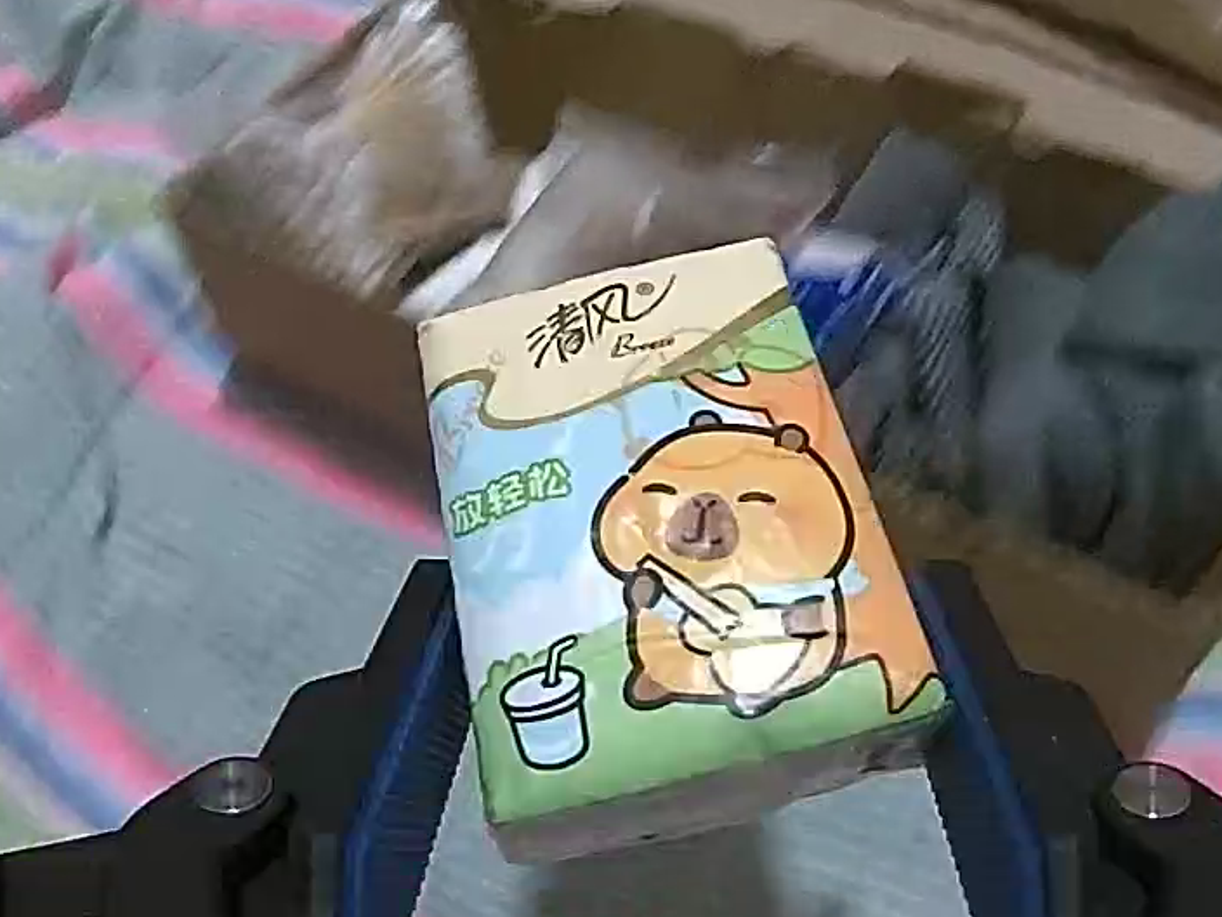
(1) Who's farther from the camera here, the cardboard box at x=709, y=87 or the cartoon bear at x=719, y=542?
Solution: cardboard box
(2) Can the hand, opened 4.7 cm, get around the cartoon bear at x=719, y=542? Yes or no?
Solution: Yes
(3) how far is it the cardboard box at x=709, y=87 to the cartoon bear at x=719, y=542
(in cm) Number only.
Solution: 21
